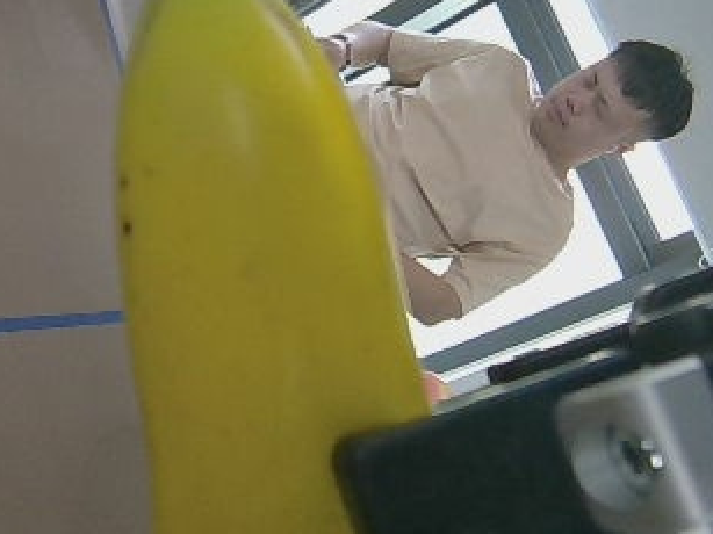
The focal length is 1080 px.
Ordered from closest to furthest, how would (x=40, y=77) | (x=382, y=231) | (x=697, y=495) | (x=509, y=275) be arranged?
(x=697, y=495)
(x=382, y=231)
(x=40, y=77)
(x=509, y=275)

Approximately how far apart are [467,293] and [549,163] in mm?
299

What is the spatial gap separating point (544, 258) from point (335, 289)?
6.836 ft

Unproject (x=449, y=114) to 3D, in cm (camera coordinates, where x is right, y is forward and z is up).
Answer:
(18.2, 217.0, 30.2)

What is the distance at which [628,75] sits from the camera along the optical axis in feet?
6.59

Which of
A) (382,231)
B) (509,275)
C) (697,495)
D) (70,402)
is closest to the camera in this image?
(697,495)

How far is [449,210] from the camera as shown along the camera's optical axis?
2155 millimetres

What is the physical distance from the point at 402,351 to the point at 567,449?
0.03 meters

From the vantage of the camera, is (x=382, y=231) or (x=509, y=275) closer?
(x=382, y=231)

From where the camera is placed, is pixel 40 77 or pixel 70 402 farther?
pixel 40 77

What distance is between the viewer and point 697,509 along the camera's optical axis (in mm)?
117

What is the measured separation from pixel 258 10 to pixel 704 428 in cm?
7.5

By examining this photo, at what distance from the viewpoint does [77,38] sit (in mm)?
970

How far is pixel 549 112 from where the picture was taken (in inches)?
83.54

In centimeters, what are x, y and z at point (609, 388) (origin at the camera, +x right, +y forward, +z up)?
(2.7, 12.1, -1.3)

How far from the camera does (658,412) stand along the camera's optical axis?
0.390 ft

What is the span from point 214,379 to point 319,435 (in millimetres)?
14

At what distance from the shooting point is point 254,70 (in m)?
0.14

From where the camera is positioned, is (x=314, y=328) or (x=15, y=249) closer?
(x=314, y=328)

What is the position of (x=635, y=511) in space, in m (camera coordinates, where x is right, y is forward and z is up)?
(0.029, 0.120, -0.026)

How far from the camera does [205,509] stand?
0.13 metres

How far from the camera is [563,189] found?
2202 mm
